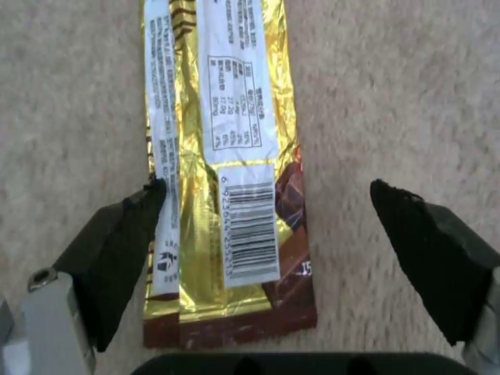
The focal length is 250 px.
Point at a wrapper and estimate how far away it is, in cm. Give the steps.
Position in the image: (233, 284)
Edge pixels: (155, 174), (302, 172)
Apparent size = √((302 - 155)² + (174 - 172)²) = 147 px
Actual size ≈ 7.4 cm
Distance = focal length × actual size / apparent size = 250 × 7.4 / 147 = 12.6 cm
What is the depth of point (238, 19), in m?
0.134
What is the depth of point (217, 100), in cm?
12.4
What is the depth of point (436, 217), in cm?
8.9
